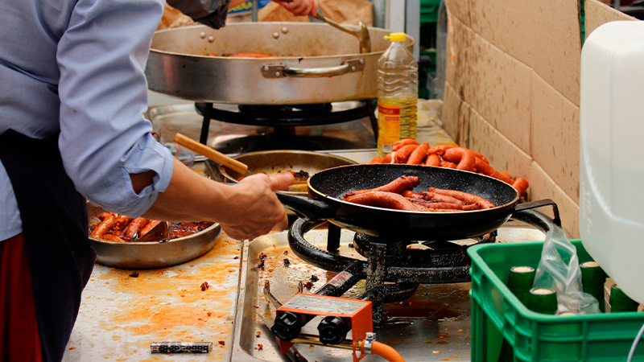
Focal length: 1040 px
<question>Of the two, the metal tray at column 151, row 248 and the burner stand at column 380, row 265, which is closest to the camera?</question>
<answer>the burner stand</answer>
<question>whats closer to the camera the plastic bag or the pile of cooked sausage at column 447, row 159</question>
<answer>the plastic bag</answer>
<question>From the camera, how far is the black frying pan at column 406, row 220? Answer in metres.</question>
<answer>1.69 m</answer>
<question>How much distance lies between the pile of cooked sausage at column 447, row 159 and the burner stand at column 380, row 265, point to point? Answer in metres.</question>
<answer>0.63 m</answer>
